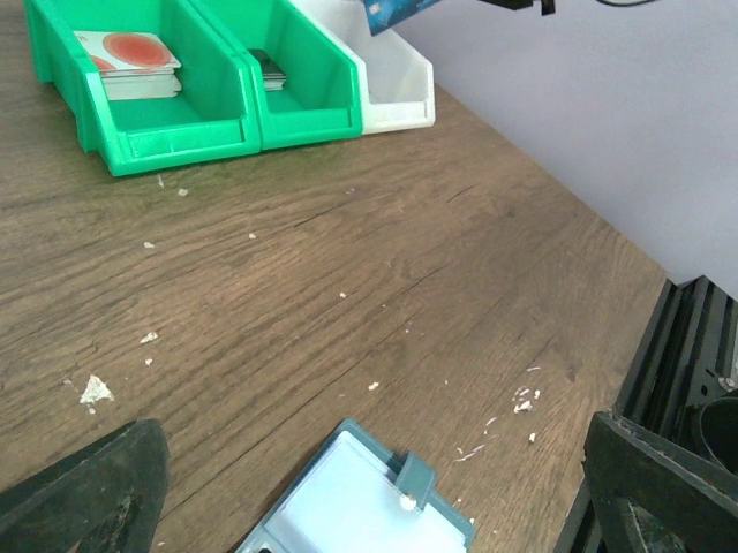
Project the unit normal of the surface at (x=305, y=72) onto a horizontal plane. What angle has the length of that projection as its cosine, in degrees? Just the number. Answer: 6
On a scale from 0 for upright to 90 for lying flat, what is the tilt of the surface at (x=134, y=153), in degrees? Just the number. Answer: 38
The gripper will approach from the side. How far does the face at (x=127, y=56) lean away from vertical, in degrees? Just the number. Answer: 89
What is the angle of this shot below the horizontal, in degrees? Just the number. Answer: 44
